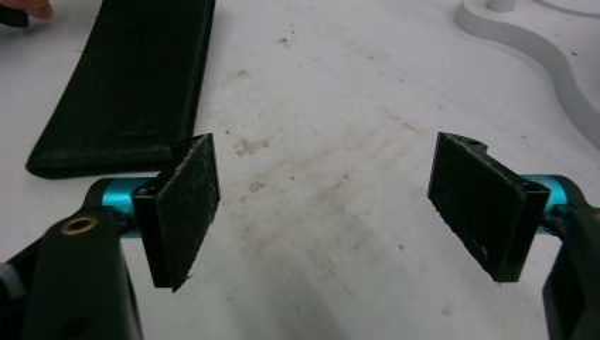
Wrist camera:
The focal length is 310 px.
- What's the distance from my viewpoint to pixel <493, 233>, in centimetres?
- 7.7 cm.
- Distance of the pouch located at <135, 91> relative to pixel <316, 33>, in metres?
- 0.152 m.
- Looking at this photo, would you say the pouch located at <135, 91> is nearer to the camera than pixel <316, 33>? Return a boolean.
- True
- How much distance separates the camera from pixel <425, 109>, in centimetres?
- 20.1 cm.
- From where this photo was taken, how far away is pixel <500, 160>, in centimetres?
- 17.3 cm.
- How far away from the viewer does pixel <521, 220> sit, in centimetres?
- 6.9 cm.
